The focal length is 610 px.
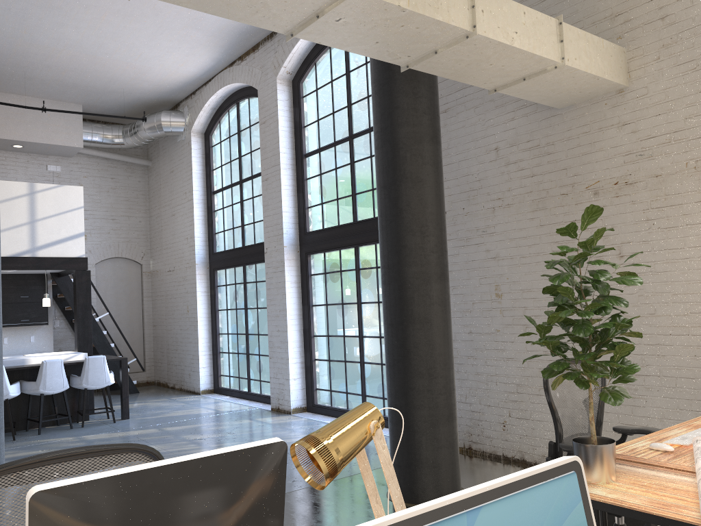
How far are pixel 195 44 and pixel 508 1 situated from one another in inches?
253

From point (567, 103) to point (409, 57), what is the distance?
175cm

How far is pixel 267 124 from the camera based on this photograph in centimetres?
883

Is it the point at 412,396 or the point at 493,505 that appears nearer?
the point at 493,505

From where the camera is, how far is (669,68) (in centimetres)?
433

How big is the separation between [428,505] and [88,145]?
1233cm

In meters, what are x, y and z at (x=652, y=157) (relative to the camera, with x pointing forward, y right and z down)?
(4.43, 2.20, -0.84)

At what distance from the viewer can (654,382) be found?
14.5ft

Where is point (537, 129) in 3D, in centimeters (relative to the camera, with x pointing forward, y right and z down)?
(520, 160, -122)

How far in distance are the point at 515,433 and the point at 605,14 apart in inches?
139

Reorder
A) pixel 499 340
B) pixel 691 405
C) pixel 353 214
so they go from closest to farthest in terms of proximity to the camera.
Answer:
pixel 691 405, pixel 499 340, pixel 353 214

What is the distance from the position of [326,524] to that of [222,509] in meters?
3.20

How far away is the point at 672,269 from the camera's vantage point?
4.32 meters

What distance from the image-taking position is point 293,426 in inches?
297

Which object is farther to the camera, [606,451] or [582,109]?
[582,109]

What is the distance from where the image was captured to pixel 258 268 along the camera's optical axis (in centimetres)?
972

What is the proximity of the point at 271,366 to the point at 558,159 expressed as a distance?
5255mm

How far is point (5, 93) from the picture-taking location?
10537 millimetres

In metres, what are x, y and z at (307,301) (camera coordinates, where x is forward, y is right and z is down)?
(8.51, -0.61, 0.41)

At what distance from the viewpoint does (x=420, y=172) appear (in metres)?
4.52

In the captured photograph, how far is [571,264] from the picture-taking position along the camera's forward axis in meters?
2.38

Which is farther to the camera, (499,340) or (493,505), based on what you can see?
(499,340)

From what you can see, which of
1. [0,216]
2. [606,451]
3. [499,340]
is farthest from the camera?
[0,216]
